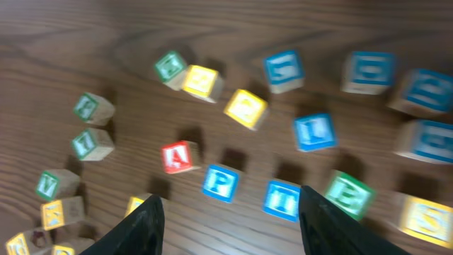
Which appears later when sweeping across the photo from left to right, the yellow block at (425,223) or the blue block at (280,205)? the yellow block
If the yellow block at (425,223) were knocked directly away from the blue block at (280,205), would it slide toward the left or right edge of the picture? right
